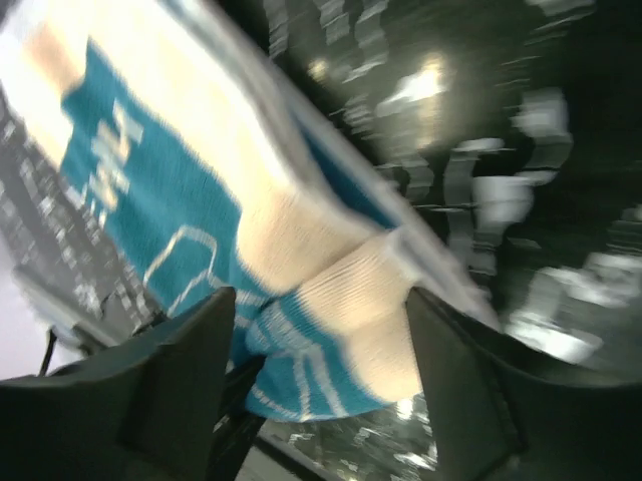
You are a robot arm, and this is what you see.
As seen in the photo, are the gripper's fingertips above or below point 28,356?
Above

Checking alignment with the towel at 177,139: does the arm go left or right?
Left

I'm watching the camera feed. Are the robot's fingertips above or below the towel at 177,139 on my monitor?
Below

